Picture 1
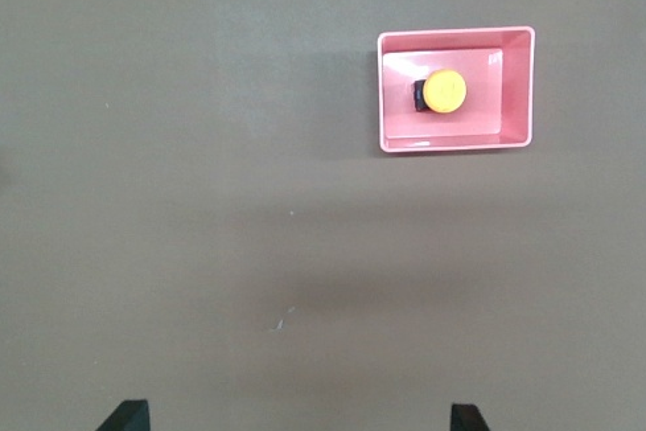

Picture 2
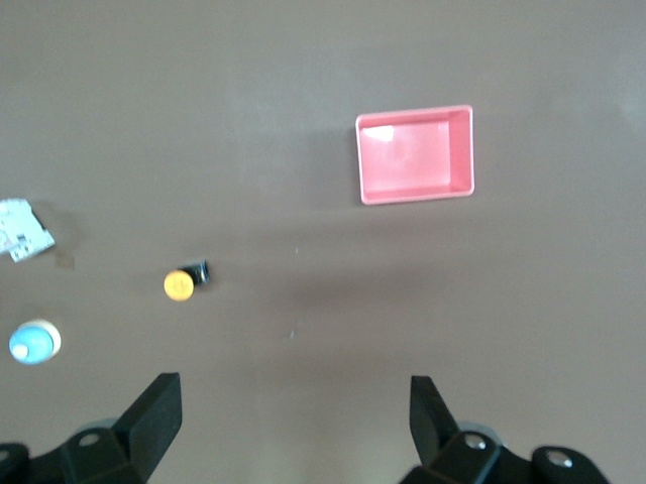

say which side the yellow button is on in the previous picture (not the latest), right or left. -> Right.
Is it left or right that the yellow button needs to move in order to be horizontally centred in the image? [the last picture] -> Right.
